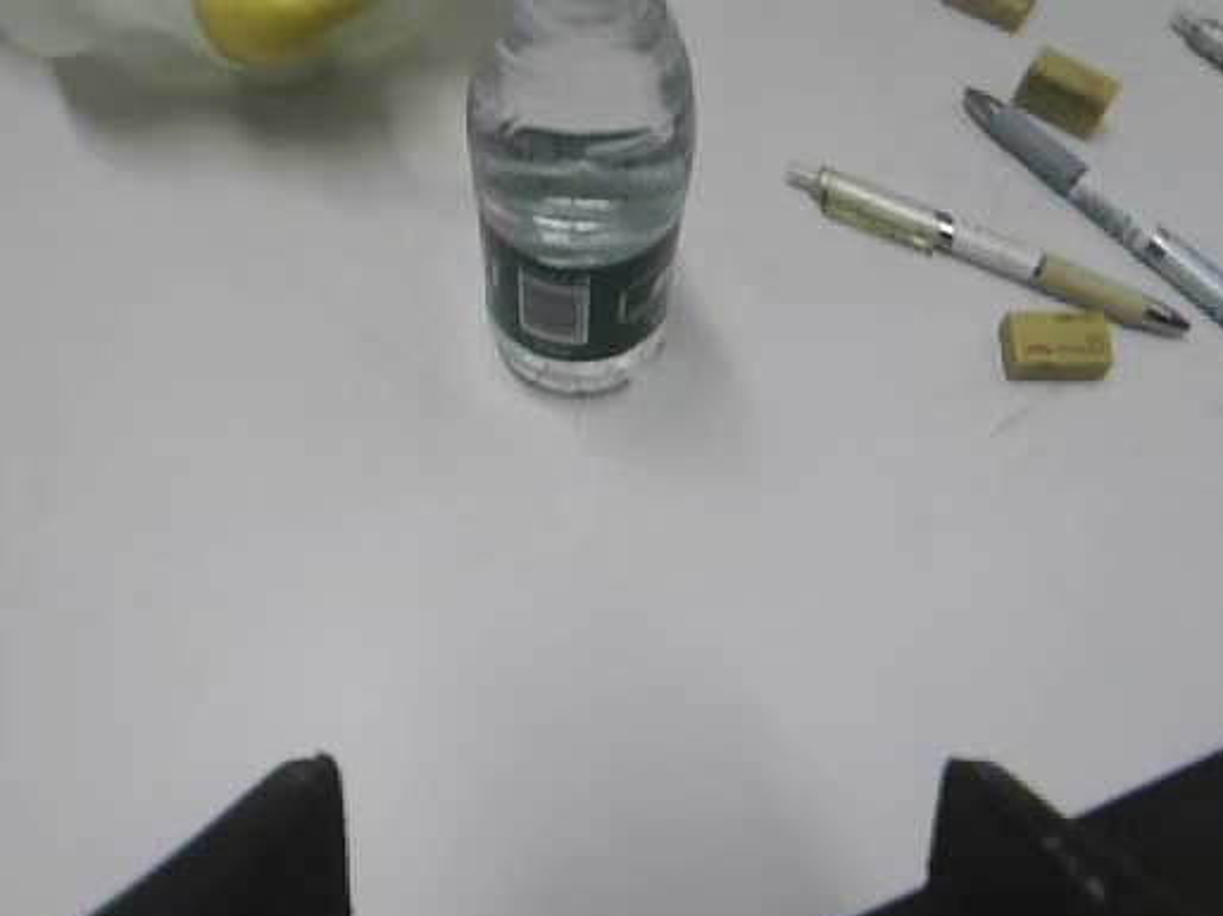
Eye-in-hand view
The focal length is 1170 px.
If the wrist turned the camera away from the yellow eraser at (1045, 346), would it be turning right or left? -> Left.
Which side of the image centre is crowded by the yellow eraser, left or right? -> Right.
